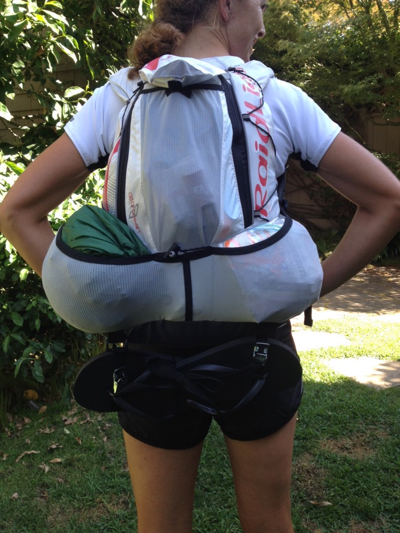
Query: Grasp planning: width of the white and gray backpack at <190, 211>? Round it.
Result: About 0.4 meters
Query: distance camera the backpack top lid at <180, 71>
Round it.
Result: About 1.3 meters
Query: Estimate depth: the backpack outer pocket at <168, 284>. Round it.
Result: About 1.3 meters
Query: Distance of the white sleeve at <298, 126> relative to the backpack outer pocket at <168, 284>? Round it.
Result: About 0.4 meters
